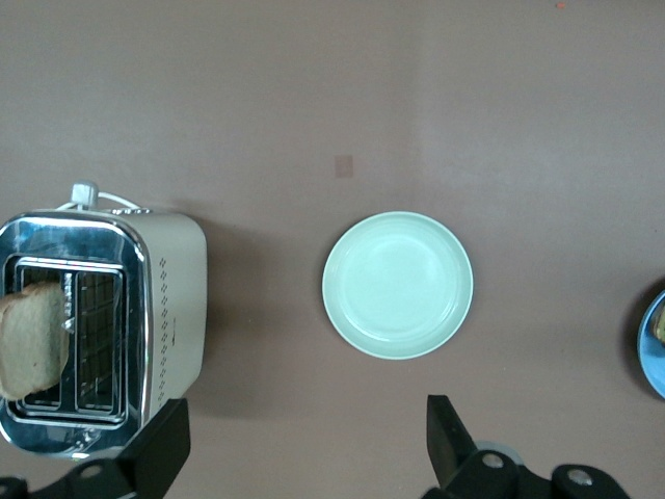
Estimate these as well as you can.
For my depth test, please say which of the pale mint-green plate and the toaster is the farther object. pale mint-green plate
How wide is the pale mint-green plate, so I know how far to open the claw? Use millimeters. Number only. 199
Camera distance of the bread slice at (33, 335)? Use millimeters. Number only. 370
